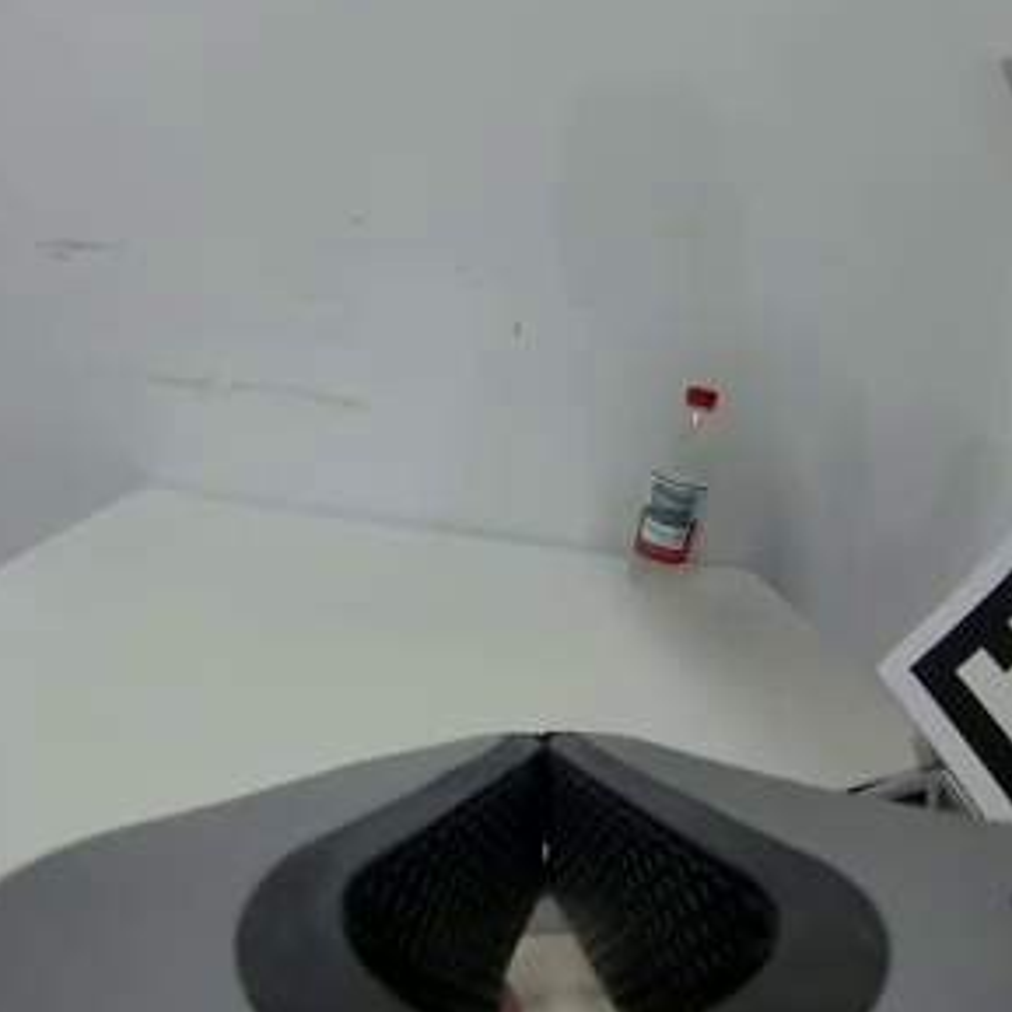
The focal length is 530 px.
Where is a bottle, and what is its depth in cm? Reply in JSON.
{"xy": [684, 477], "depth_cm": 56.2}
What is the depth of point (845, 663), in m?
0.491
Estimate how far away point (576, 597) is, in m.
0.555
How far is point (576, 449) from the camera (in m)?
0.657
